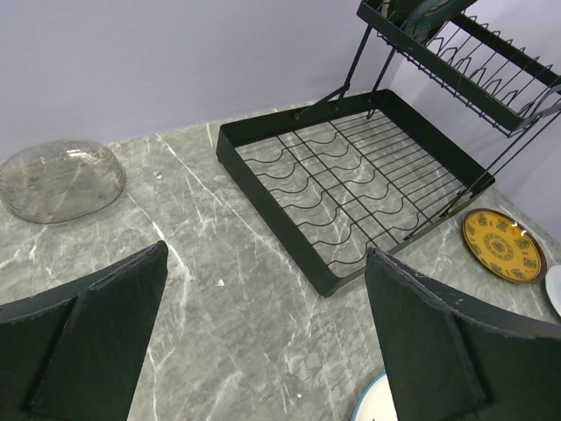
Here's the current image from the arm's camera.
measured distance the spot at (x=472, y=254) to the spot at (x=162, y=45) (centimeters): 57.9
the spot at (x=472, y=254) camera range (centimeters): 56.8
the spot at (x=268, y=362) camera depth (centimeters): 38.9
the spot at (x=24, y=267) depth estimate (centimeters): 38.9
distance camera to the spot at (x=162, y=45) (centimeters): 47.2
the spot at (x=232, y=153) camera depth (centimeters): 48.8
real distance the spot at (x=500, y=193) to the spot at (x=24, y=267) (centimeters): 81.3
